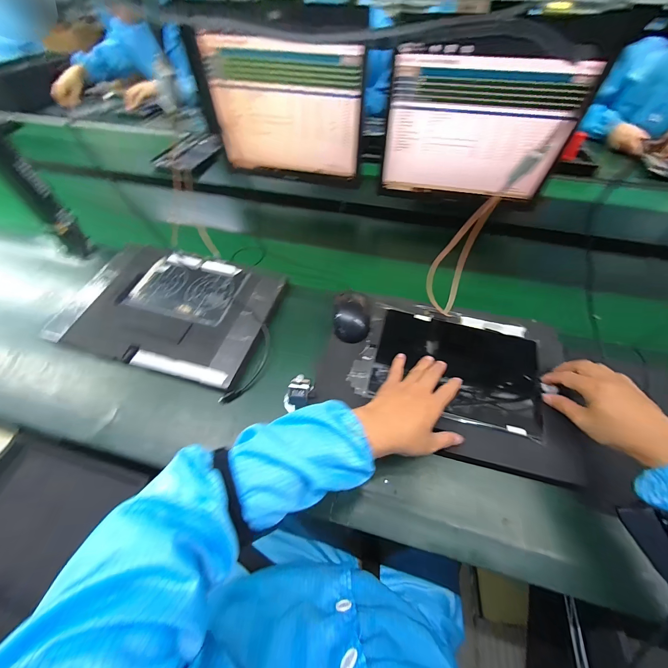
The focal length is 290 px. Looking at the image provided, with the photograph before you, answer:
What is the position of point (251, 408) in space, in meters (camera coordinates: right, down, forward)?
(-0.137, 0.125, 0.484)

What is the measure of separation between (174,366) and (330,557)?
0.412 meters

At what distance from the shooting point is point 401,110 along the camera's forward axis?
57.6 centimetres

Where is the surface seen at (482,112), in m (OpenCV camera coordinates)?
(0.293, -0.435, 0.570)

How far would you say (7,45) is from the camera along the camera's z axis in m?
1.525

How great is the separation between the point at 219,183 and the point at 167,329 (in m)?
0.585

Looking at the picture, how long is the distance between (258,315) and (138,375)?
224mm

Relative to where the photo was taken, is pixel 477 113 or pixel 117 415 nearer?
pixel 117 415

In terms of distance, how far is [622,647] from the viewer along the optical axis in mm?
381

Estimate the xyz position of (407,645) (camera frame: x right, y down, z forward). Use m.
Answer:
(0.084, 0.358, 0.333)

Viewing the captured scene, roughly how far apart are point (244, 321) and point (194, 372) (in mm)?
119

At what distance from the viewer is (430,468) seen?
415 mm

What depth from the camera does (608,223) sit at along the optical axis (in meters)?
1.183

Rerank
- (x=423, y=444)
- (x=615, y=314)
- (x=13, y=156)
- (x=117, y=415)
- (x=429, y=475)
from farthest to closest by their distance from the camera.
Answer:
(x=615, y=314)
(x=13, y=156)
(x=117, y=415)
(x=429, y=475)
(x=423, y=444)

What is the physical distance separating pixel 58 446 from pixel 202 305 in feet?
1.273

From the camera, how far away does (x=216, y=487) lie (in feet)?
0.904

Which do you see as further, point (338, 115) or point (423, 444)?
point (338, 115)

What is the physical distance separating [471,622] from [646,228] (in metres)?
1.441

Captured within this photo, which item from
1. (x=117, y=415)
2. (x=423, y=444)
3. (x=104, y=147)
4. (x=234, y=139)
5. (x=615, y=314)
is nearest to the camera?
(x=423, y=444)

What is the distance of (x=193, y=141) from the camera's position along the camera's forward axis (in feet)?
3.293

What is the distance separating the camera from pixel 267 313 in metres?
0.540

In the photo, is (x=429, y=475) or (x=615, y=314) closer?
(x=429, y=475)

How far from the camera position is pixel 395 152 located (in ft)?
2.116
